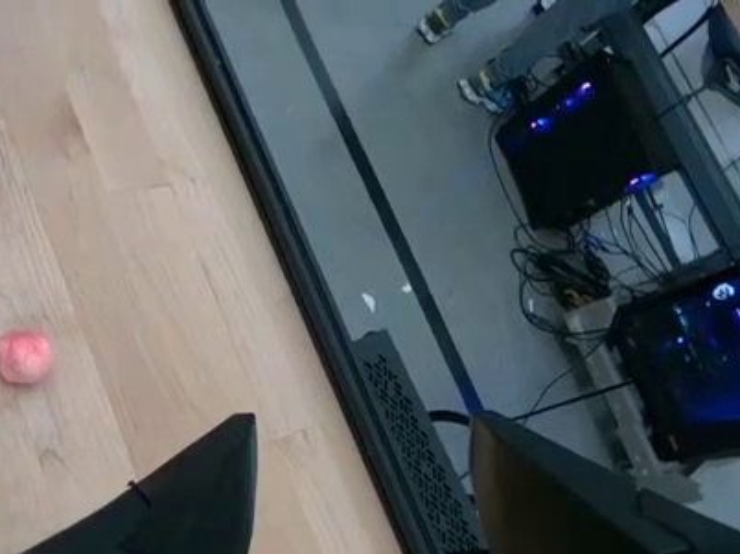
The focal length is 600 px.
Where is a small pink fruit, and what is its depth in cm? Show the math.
Location: (21, 356)
Opposite edges: (23, 332), (23, 383)
Span in the image = 383 - 332 = 51 px
Actual span ≈ 2.7 cm
Distance from the camera = focal length × actual span / span in the image = 600 × 2.7 / 51 = 31.8 cm
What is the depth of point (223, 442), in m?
0.09
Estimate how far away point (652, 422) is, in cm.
198.8
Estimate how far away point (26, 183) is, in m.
0.37
